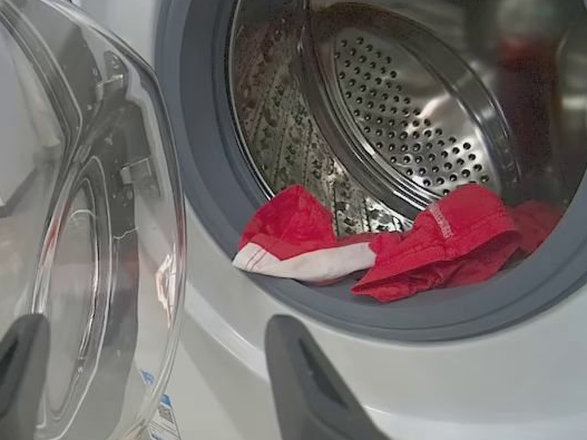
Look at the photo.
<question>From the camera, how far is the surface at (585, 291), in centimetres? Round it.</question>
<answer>Roughly 33 cm</answer>
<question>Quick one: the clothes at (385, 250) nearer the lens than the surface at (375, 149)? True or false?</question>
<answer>True</answer>
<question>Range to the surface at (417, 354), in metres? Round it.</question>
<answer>Roughly 0.41 m</answer>
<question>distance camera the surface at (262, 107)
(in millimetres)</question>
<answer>Roughly 635 mm</answer>
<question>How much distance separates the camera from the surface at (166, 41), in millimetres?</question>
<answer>Roughly 407 mm</answer>
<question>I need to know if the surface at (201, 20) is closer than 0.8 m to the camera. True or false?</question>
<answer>True</answer>
